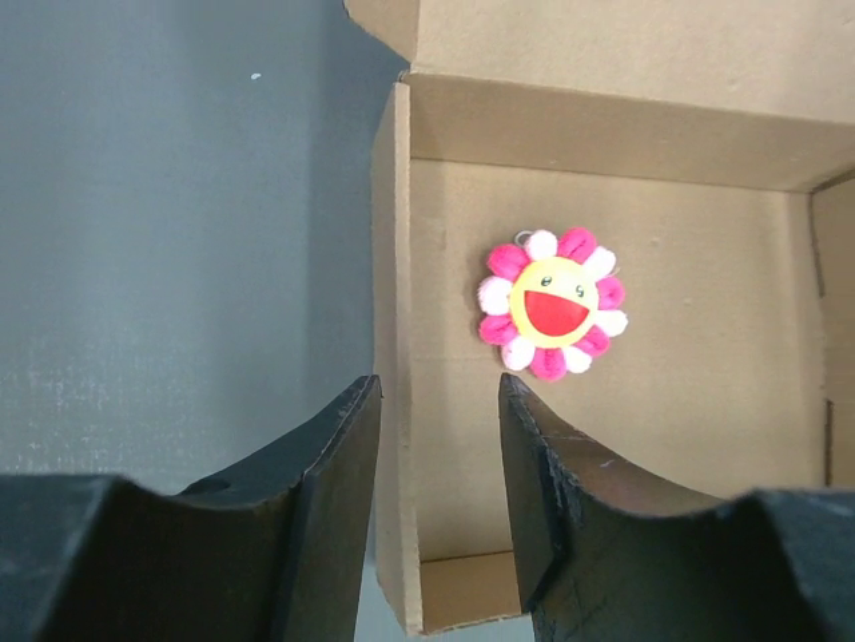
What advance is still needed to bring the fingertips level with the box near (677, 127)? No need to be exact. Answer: 12 cm.
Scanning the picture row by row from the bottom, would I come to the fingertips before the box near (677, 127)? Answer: Yes.
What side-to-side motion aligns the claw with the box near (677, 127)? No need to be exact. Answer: 10 cm right.
